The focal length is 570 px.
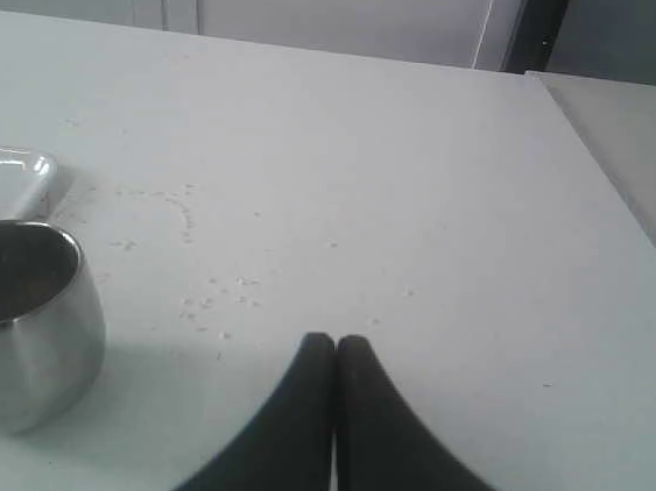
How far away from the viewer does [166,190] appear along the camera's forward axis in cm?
44.3

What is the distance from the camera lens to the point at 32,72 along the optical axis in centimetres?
58.9

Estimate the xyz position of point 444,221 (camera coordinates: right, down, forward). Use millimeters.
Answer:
(92, -19, 453)

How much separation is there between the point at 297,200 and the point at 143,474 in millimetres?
233

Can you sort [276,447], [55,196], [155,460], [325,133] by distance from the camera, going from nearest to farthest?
[276,447] → [155,460] → [55,196] → [325,133]

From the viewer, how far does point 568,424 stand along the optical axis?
31.7 centimetres

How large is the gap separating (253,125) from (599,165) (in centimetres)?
33.5

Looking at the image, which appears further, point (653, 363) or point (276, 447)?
point (653, 363)

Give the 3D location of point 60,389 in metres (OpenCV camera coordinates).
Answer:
(-0.119, 0.064, 0.263)

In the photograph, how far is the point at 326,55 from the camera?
70.6cm

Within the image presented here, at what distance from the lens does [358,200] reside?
45.9 cm

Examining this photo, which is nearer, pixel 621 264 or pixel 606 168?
pixel 621 264

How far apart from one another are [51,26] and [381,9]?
17.27 inches

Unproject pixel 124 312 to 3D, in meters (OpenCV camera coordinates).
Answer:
(-0.119, 0.039, 0.340)

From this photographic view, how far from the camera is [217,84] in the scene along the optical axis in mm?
610

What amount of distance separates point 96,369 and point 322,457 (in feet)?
0.811

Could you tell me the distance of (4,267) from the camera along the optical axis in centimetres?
27.9

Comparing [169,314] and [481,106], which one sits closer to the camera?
[169,314]

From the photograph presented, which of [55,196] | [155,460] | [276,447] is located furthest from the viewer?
[55,196]

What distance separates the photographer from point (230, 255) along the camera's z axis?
39.0cm

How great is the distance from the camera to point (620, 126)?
644mm

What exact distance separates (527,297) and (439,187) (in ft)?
0.443

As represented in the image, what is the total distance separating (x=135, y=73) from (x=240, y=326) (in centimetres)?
38.9
